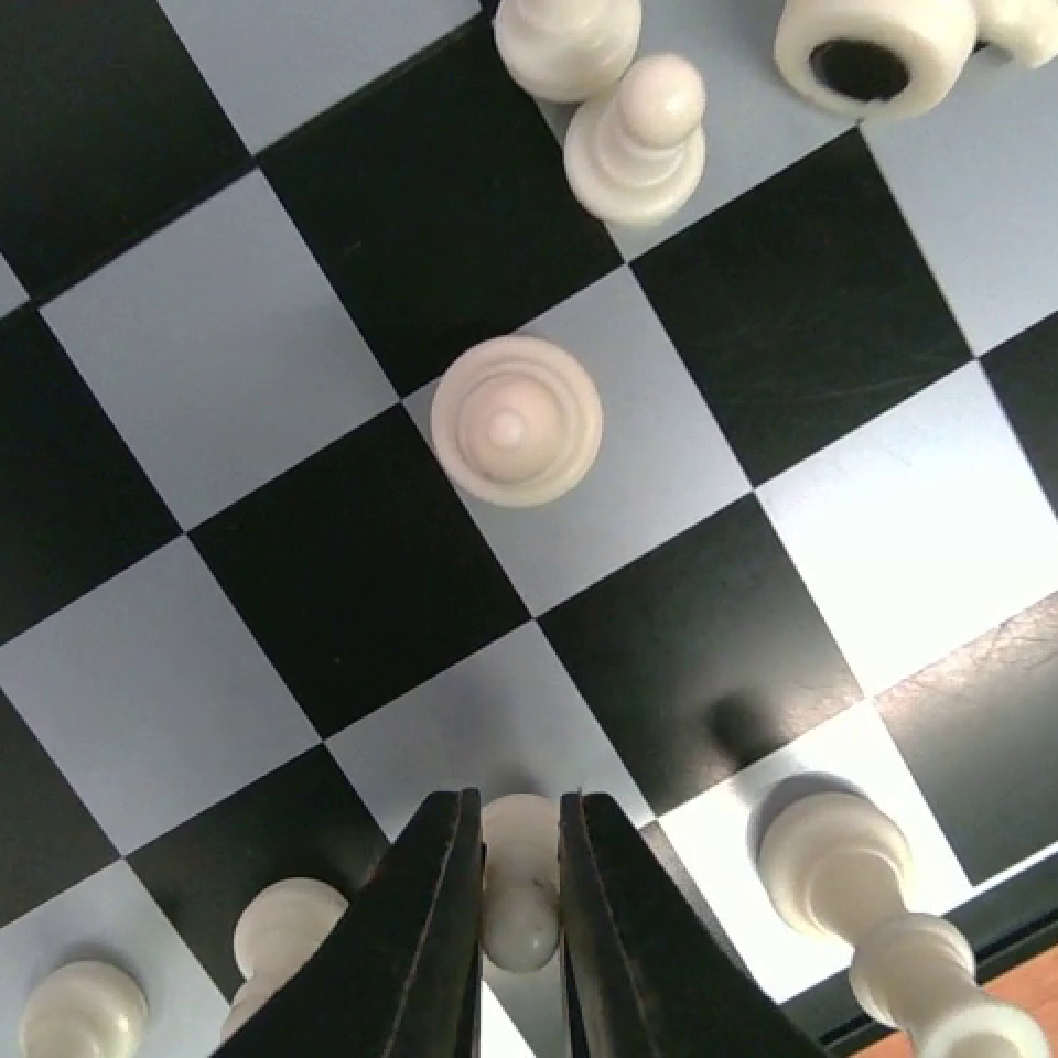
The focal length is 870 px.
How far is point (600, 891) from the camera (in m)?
0.068
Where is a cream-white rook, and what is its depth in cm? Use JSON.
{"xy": [836, 860], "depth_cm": 10.2}
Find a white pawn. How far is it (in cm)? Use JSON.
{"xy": [635, 144], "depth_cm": 8.7}
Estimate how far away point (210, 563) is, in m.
0.107
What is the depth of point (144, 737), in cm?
11.0
